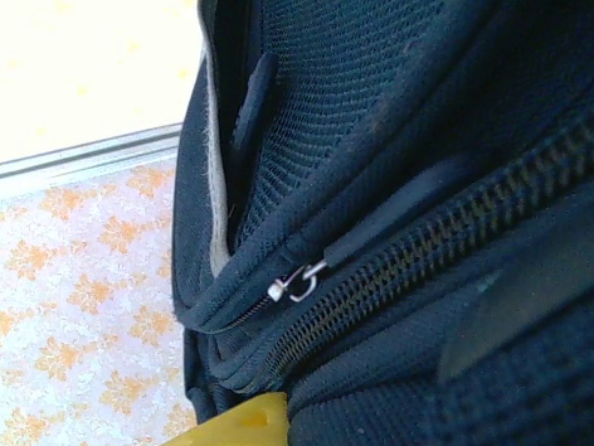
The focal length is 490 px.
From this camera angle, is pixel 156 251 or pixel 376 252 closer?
pixel 376 252

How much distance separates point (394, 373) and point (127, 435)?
0.671 metres

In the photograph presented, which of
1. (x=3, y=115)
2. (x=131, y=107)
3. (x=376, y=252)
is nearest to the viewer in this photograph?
(x=376, y=252)

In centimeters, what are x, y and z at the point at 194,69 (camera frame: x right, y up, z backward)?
(-13.4, 20.0, -64.9)

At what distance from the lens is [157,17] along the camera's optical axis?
53.0 cm

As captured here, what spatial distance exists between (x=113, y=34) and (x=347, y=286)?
0.538 m

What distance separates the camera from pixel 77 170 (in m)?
0.713

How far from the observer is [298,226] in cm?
8.9

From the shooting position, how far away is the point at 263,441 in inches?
2.82

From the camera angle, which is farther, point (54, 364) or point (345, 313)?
point (54, 364)

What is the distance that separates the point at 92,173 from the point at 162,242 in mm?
144

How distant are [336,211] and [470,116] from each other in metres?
0.026

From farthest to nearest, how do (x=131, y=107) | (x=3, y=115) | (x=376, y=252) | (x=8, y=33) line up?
1. (x=131, y=107)
2. (x=3, y=115)
3. (x=8, y=33)
4. (x=376, y=252)

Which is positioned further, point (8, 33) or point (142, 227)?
point (142, 227)

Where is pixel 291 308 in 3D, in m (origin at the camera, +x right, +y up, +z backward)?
(-0.001, -0.016, -0.092)

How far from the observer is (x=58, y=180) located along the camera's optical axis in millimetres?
709

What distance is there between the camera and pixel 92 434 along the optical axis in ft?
2.074

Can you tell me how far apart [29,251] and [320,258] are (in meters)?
0.699

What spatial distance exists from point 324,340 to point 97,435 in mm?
660

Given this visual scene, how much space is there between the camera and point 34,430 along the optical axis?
617 millimetres

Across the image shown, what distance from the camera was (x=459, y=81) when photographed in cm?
7.3

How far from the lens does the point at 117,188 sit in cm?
73.7

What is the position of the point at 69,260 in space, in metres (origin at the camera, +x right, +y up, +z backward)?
(-0.318, -0.052, -0.690)
